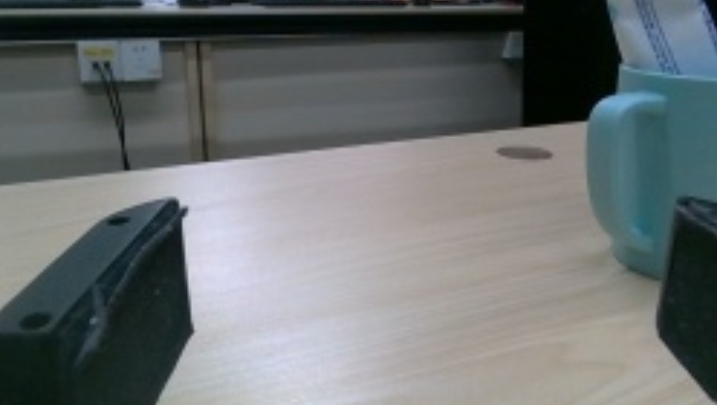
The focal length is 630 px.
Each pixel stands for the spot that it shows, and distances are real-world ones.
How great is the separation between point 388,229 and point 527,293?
10.2cm

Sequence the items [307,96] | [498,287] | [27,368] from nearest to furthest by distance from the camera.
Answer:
1. [27,368]
2. [498,287]
3. [307,96]

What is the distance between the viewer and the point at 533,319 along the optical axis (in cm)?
27.2

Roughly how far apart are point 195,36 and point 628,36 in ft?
3.084

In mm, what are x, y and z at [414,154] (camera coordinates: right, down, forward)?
(48, -41, 536)

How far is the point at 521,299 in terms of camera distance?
0.947ft

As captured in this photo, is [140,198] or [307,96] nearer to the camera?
[140,198]

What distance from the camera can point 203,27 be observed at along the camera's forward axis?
112.0 centimetres

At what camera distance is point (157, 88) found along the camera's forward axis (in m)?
1.401

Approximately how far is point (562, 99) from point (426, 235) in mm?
1154

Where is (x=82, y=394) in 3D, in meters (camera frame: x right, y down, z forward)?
(-0.029, 0.020, 0.066)

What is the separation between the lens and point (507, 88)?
186.8 centimetres

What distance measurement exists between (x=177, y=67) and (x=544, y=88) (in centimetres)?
83.2

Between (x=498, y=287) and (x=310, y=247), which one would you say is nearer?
(x=498, y=287)

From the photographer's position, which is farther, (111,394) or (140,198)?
(140,198)

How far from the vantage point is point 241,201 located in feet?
1.378

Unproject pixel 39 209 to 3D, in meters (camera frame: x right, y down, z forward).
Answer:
(-0.205, 0.005, 0.401)

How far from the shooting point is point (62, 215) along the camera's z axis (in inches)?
15.38

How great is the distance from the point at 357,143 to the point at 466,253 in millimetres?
1373

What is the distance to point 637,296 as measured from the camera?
292mm

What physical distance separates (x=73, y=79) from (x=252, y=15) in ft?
1.497

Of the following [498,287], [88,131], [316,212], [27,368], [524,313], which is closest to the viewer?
[27,368]

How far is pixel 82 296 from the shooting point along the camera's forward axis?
0.070 metres
